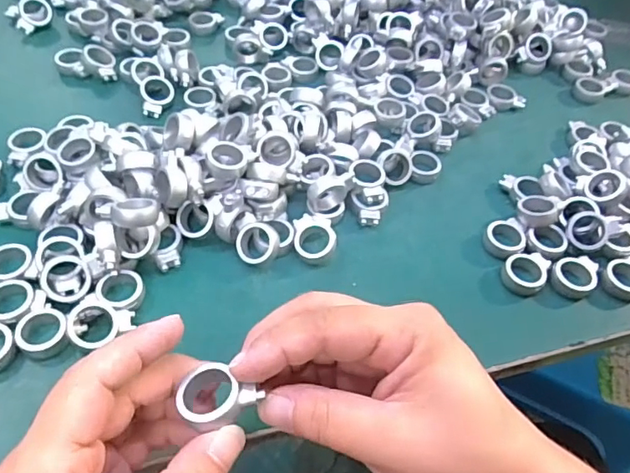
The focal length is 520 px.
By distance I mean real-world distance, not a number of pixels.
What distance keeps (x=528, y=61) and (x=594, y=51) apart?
0.200 ft

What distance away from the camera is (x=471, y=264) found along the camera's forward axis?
0.337m

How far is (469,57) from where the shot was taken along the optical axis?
1.542 ft

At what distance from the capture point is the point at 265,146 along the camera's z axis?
13.79 inches

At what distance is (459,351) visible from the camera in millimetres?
196

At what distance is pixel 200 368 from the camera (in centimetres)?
21.1

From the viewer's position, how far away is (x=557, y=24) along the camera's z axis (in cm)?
49.1

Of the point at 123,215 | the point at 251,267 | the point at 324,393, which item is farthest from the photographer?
the point at 251,267

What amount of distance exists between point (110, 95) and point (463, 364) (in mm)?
358

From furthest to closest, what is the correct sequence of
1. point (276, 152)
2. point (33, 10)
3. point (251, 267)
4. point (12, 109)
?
point (33, 10), point (12, 109), point (276, 152), point (251, 267)

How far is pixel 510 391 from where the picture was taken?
0.598 metres

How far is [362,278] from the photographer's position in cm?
32.3

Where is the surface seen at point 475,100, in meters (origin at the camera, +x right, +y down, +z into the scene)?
(0.134, -0.113, 0.434)

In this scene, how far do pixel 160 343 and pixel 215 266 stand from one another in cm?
12.5

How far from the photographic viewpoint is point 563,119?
434mm

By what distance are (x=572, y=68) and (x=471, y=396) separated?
39.7 cm

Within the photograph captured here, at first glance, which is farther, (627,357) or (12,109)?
(627,357)

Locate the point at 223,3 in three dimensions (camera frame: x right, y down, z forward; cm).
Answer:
(-9.1, -23.2, 51.8)

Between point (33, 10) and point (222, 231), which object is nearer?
point (222, 231)

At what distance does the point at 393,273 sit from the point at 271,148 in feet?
0.386

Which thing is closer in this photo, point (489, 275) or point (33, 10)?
point (489, 275)

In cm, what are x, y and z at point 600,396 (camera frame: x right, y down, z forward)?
(30.3, 17.0, 55.3)

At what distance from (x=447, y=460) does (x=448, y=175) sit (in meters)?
0.243
